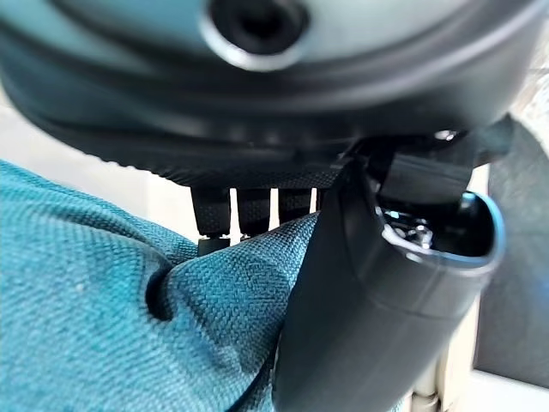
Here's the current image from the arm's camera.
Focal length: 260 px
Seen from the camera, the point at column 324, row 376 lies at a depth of 8.3 centimeters.
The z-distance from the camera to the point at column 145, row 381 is 7.0 centimeters.
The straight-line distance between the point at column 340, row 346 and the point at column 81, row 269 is 7.9 centimeters.
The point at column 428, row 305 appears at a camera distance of 7.0 centimeters.
